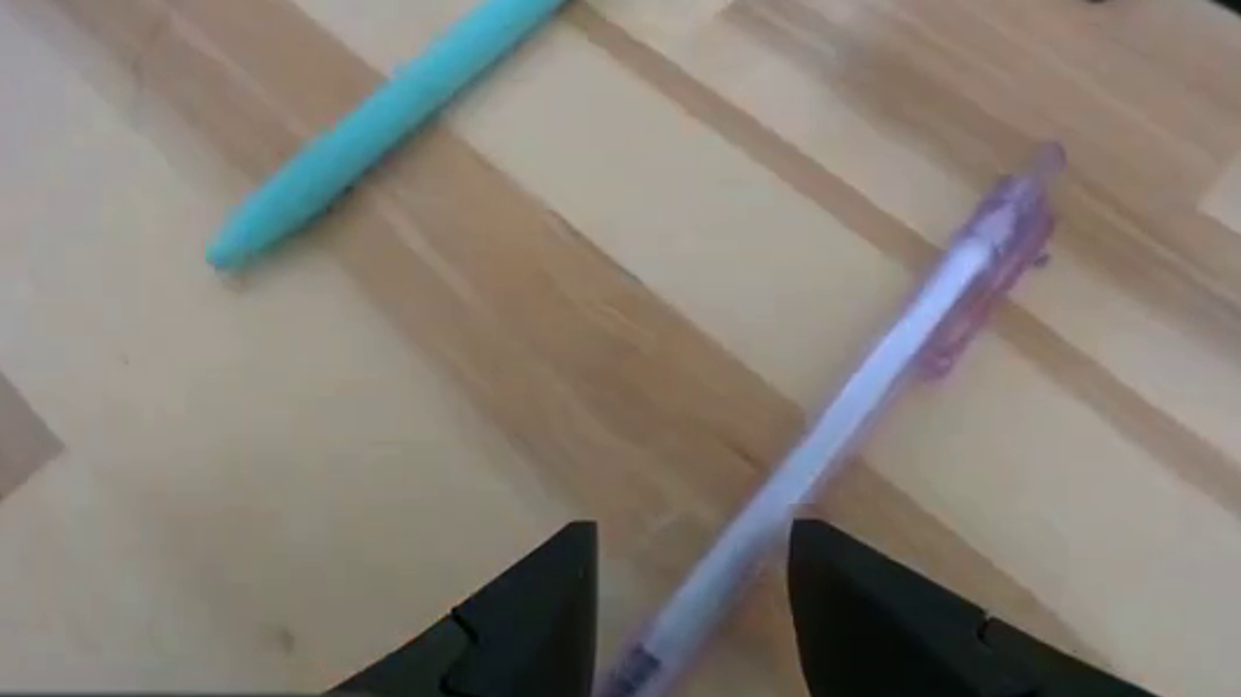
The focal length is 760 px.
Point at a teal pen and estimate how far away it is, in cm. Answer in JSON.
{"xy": [381, 127], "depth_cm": 13.5}
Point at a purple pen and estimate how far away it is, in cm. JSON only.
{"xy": [906, 350], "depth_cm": 12.3}
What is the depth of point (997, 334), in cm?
12.5
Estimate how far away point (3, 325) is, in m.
0.125
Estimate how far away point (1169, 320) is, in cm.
12.6
